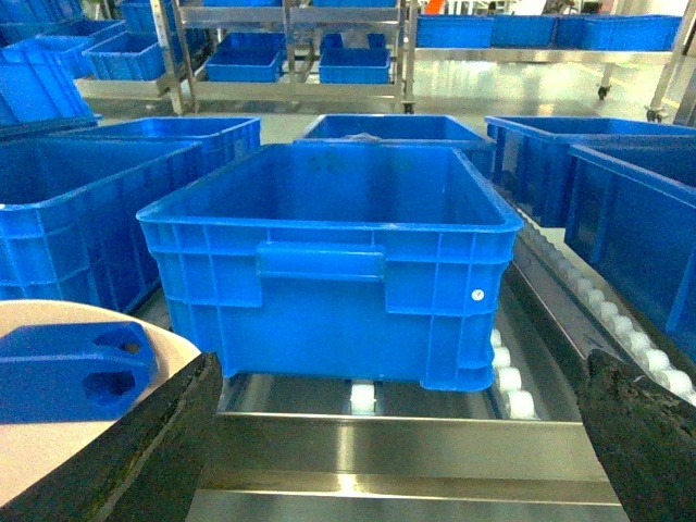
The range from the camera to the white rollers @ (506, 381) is 42.7 cm.
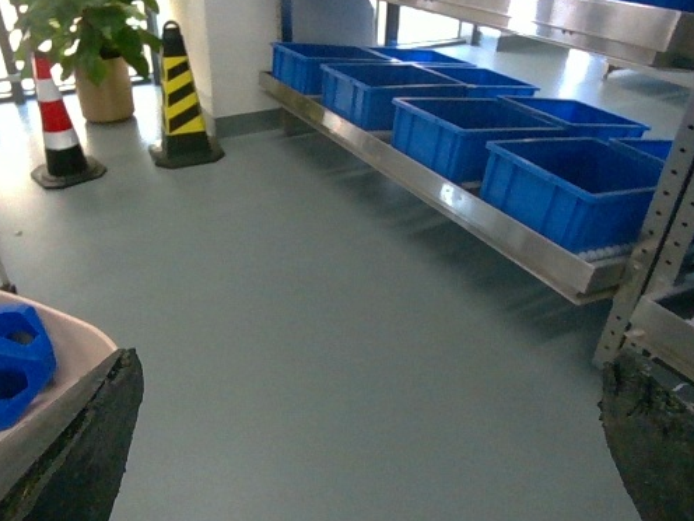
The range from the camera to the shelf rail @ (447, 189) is 163.4 cm.
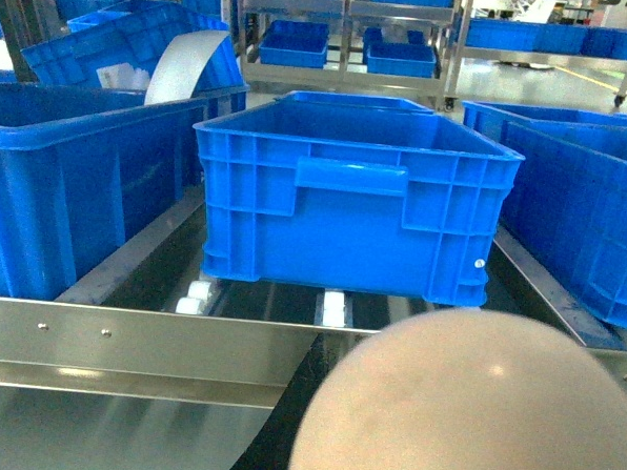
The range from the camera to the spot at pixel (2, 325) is 36.7 cm.
